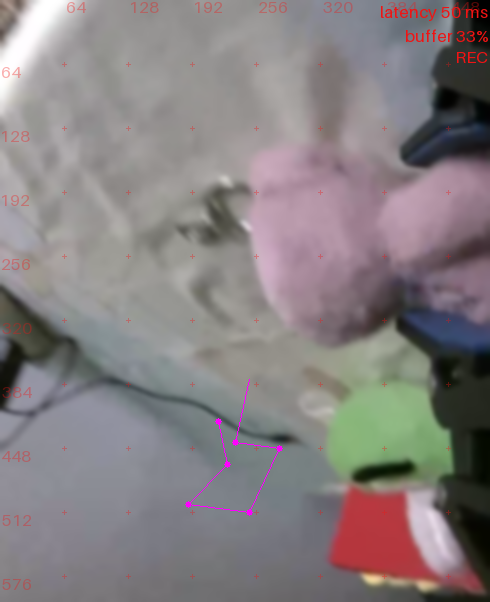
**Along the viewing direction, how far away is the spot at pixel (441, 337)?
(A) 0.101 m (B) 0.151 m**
A

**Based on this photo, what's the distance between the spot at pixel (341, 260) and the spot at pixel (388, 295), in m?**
0.016 m.

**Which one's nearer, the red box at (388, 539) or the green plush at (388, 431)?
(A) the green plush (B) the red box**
A

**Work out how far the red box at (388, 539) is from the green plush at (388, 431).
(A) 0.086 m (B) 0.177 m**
B

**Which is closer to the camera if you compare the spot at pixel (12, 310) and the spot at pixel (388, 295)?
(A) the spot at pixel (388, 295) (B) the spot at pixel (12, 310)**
A

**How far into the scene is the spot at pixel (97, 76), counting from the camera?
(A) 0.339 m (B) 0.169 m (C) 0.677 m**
B

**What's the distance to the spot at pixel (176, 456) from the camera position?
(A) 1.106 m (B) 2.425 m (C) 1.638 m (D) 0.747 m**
D

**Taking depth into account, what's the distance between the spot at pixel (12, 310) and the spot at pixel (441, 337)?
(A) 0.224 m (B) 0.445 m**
B

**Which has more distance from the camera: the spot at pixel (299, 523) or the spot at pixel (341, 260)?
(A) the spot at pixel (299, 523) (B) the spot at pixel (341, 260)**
A

